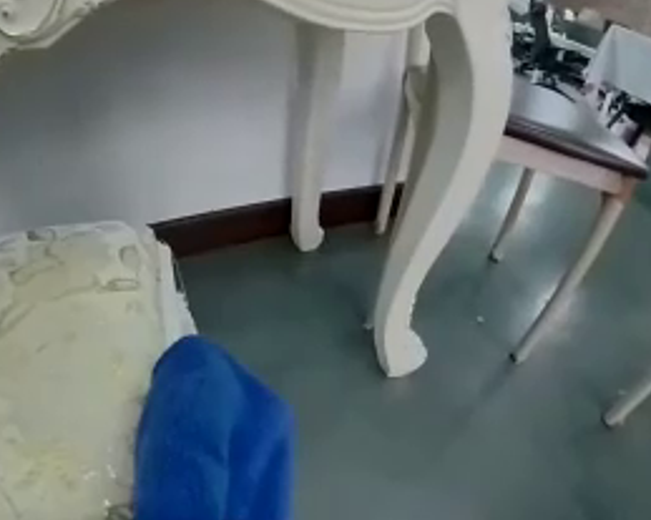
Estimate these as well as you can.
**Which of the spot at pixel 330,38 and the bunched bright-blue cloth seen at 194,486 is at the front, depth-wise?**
The bunched bright-blue cloth seen at 194,486.

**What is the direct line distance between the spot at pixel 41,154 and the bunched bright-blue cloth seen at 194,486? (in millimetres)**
731 millimetres.

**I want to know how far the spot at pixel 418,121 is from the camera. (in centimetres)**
54.7 centimetres.

